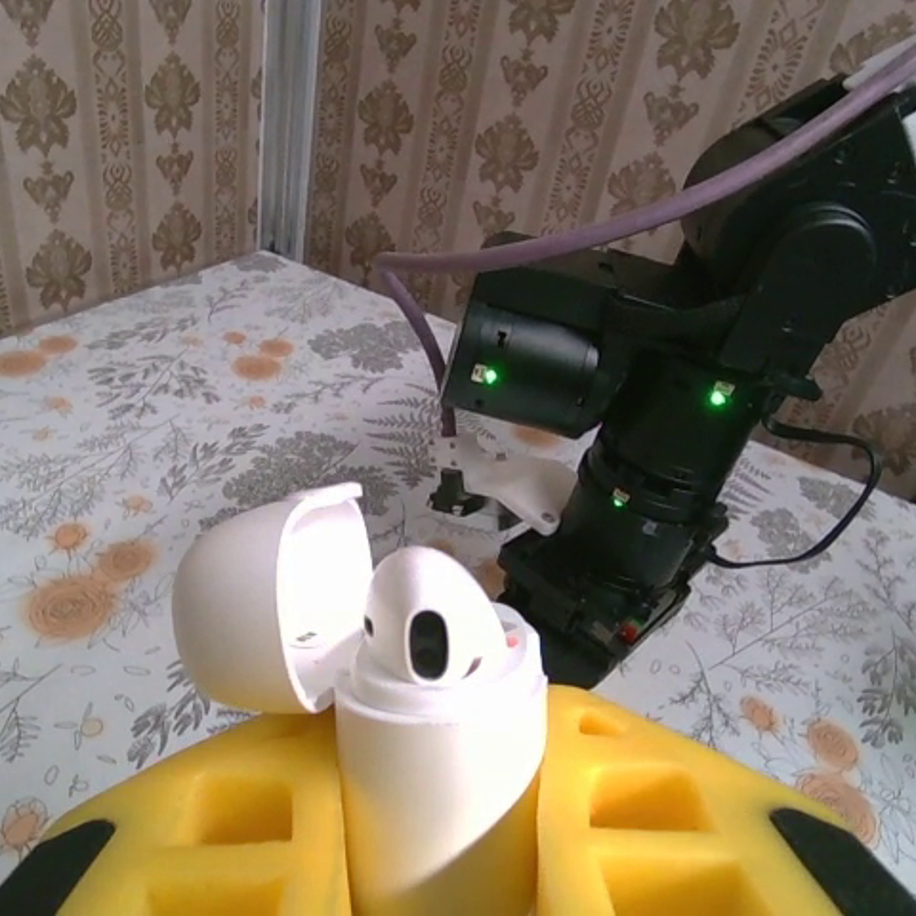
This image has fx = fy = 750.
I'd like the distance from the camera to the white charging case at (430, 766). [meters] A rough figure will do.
0.06 m
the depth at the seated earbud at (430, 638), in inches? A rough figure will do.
3 in
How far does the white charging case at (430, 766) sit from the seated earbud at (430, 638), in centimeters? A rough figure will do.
1 cm
